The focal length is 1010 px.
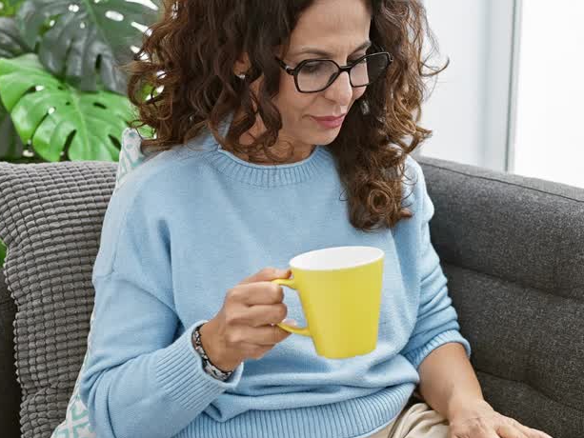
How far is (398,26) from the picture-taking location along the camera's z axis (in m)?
1.44

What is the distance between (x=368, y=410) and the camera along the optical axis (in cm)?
140

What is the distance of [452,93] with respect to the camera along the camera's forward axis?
8.14ft

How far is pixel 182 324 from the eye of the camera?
4.51 feet

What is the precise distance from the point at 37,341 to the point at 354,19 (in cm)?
68

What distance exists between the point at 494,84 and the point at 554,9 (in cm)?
24

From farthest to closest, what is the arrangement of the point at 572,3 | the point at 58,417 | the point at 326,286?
1. the point at 572,3
2. the point at 58,417
3. the point at 326,286

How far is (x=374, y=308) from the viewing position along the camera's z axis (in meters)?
1.05

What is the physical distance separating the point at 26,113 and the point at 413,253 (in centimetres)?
96

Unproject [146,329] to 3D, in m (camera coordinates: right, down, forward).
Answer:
(-0.18, 0.14, 1.32)

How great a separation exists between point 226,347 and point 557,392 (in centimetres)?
62

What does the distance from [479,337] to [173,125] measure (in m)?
0.61

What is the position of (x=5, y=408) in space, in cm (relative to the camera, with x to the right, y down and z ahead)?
(-43, 29, 160)

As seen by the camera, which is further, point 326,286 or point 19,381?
point 19,381

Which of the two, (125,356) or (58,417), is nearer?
(125,356)

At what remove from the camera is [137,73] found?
4.94 feet

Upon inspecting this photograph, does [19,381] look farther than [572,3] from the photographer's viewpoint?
No

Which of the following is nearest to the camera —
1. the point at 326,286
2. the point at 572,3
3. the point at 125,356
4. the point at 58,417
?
the point at 326,286

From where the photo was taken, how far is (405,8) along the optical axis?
1455 millimetres

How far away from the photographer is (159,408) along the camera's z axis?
4.08ft

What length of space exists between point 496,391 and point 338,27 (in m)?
0.67

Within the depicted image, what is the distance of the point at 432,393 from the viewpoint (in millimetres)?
1472

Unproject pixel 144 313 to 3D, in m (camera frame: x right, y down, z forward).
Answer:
(-0.19, 0.12, 1.32)
